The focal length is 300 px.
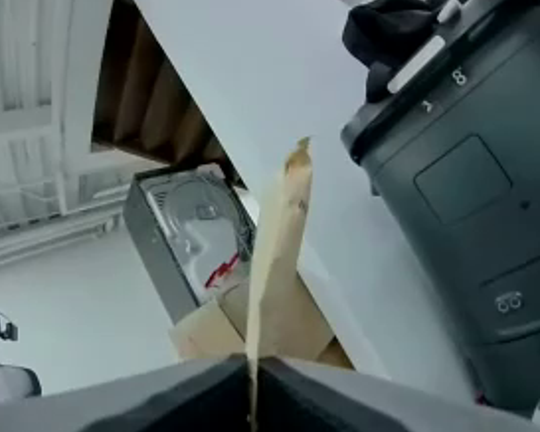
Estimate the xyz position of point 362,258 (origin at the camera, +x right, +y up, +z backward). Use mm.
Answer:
(253, -116, -799)

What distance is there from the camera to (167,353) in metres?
2.784

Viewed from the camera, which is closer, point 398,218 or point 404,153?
point 404,153

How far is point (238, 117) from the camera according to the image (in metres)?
0.826

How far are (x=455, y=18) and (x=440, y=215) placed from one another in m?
0.363

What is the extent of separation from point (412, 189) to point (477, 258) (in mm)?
191

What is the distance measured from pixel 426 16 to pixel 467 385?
1015 mm

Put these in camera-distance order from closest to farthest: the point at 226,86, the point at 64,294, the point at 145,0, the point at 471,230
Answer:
the point at 471,230 → the point at 226,86 → the point at 145,0 → the point at 64,294

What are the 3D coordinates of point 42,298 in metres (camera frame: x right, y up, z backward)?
(-2.183, -0.813, -2.403)

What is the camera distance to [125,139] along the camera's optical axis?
2.253 metres

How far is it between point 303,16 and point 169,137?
1386 mm

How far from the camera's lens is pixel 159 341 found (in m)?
2.810

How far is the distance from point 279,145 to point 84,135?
1.766 meters

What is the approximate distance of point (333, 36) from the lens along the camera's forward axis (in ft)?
5.864

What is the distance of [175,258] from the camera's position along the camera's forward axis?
1.466m

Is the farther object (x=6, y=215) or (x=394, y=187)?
(x=6, y=215)

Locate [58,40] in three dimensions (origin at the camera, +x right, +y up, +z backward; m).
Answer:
(-1.100, 0.921, -1.219)

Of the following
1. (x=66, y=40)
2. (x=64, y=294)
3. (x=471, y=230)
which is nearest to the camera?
(x=471, y=230)

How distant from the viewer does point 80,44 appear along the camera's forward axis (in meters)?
1.309

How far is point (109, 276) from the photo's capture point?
2.884 meters

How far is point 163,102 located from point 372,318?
6.453ft

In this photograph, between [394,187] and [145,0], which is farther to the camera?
[145,0]

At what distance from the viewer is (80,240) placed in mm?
2891
